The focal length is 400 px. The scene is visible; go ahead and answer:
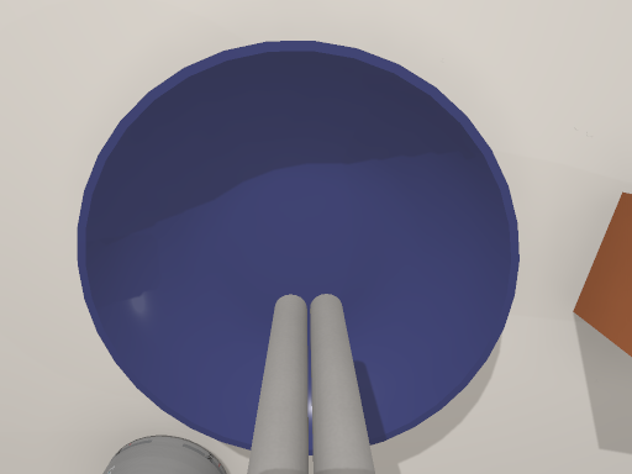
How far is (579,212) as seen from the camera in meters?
0.175

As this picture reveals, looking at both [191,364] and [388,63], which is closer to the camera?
[388,63]

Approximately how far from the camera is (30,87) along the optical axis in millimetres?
163

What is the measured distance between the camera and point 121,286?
0.530 feet

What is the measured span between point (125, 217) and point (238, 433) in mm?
101

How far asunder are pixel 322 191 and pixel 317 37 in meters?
0.060

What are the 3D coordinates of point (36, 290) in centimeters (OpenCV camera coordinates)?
(-13.1, 2.5, 18.9)

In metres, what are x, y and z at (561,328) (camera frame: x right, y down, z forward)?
(0.116, 0.043, 0.191)

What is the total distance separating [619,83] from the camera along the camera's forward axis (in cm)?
16.0

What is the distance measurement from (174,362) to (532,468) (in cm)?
19.4

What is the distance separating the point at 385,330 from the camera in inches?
7.22

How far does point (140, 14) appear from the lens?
0.509 feet

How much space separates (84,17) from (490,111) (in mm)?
164

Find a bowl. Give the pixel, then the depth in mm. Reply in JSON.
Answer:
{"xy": [304, 217], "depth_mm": 173}

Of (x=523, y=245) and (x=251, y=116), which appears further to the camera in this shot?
(x=523, y=245)

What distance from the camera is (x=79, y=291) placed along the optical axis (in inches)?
7.44

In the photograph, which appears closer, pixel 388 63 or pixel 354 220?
pixel 388 63

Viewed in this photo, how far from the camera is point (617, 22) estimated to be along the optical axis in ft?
0.505
